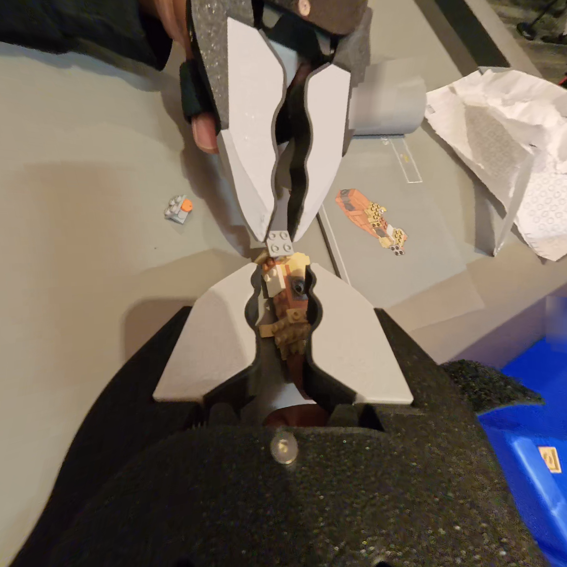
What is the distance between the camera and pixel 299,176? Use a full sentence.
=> The distance from the camera to pixel 299,176 is 134 mm.
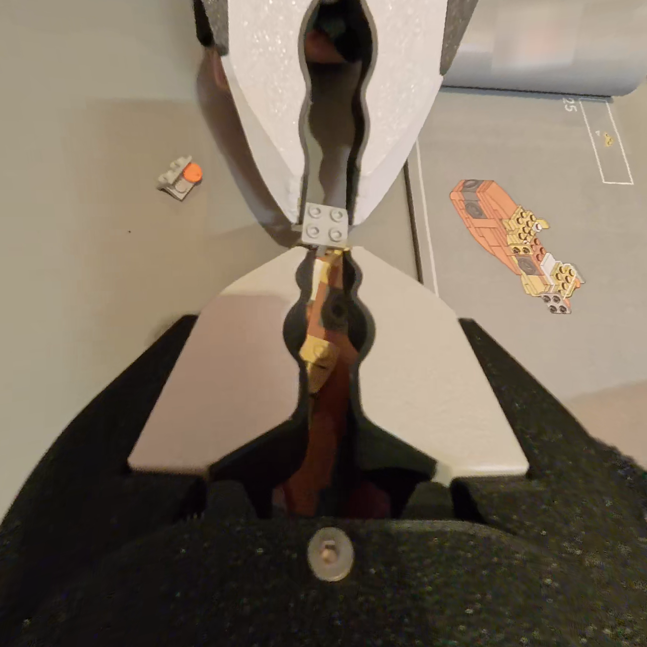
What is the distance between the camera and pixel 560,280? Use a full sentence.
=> The distance from the camera to pixel 560,280 is 179 mm.
